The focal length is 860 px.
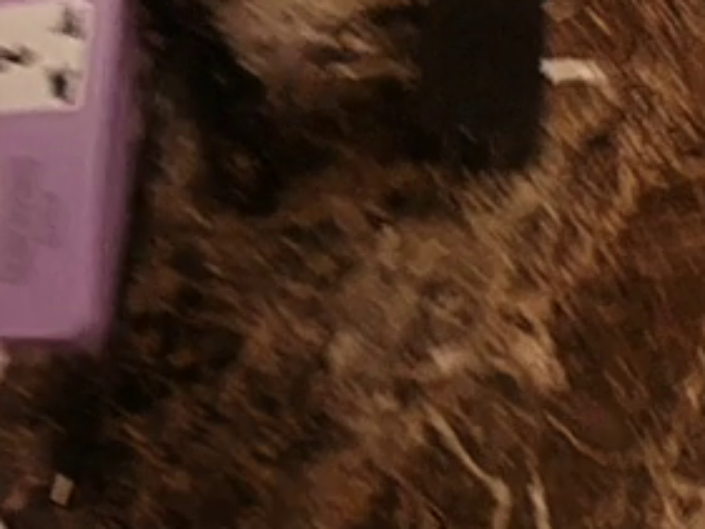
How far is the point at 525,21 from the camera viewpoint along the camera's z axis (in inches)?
8.89

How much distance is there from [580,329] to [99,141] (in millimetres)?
139

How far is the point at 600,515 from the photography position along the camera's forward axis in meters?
0.220

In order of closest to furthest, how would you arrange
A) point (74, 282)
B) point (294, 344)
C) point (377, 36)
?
point (74, 282), point (294, 344), point (377, 36)

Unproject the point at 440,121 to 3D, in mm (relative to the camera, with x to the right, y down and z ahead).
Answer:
(23, -37, 219)

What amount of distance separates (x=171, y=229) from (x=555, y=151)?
112mm

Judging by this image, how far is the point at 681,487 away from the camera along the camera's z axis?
22.1 cm

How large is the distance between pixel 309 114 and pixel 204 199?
3.9 cm

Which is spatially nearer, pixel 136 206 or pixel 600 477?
pixel 600 477

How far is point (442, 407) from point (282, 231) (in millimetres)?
65

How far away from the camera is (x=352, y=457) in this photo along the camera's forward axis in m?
0.225

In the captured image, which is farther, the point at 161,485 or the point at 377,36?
the point at 377,36

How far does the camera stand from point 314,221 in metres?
0.240

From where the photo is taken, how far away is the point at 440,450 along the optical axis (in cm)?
22.5

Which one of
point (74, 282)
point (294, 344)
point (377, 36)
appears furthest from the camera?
point (377, 36)

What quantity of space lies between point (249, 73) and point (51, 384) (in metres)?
0.107

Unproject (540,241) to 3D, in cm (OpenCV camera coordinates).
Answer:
(5.3, -0.7, 23.8)

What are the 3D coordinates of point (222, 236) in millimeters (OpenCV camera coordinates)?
(-36, -8, 240)

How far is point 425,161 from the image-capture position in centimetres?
24.4

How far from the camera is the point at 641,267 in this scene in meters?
0.236

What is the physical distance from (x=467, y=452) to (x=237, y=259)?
0.082 metres

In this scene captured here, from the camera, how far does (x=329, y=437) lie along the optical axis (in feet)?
0.743

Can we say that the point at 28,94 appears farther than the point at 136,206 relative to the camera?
No
